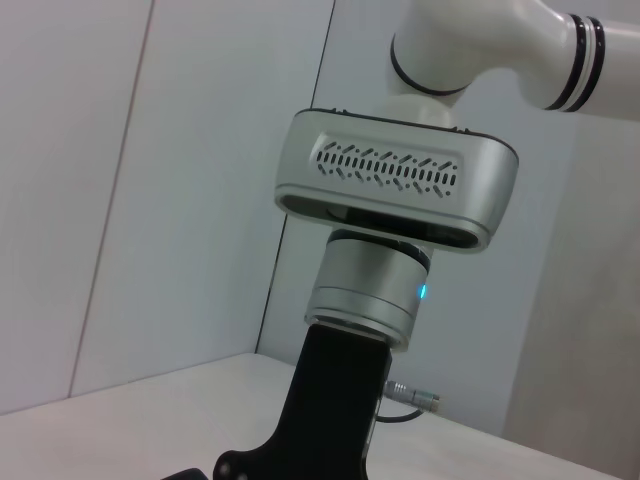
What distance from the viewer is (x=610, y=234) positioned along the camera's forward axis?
5.693 feet

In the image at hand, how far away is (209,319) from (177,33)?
0.38 metres

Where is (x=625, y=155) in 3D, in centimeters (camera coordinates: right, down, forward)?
(88.9, -24.9, 175.4)

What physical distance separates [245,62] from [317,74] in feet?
0.77

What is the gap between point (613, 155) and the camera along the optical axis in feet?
5.77

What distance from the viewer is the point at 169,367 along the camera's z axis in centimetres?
77.0

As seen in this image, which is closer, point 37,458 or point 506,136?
point 37,458

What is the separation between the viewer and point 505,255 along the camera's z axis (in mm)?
922

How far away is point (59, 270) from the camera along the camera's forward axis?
1.884 ft

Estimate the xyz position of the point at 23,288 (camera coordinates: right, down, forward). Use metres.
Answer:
(-0.255, 0.040, 0.542)

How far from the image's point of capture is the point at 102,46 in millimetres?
565

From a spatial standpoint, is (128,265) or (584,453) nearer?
(128,265)

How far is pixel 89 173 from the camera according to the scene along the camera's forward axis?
0.58 metres

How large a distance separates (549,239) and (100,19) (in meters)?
0.68

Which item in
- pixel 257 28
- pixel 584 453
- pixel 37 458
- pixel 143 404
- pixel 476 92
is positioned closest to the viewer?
pixel 37 458

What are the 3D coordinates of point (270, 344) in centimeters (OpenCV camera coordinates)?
(-6.9, 16.5, 98.4)

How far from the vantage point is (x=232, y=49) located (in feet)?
2.49

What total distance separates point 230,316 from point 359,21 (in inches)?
20.22

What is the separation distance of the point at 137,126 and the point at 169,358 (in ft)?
0.98

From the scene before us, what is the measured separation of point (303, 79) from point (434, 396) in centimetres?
52.3

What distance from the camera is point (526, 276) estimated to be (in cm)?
91.4

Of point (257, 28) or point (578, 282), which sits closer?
point (257, 28)

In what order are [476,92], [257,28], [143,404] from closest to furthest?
[143,404] < [257,28] < [476,92]
